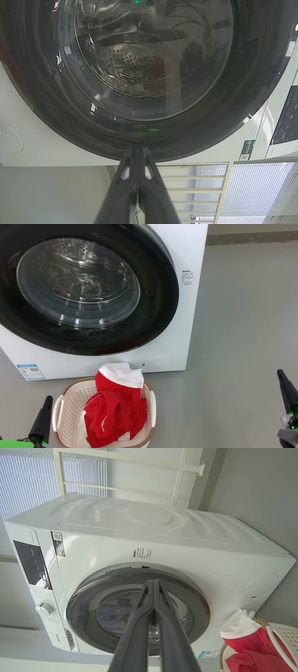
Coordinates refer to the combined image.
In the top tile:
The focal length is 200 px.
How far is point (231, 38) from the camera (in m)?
0.308
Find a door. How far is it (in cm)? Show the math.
Location: (38, 99)
Endpoints: (7, 69), (284, 69)
Span in the image = 284 - 7 = 277 px
Real span ≈ 43.8 cm
Distance from the camera = focal length * real span / span in the image = 200 * 43.8 / 277 = 31.6 cm
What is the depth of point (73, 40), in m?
0.346
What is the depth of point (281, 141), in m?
0.443
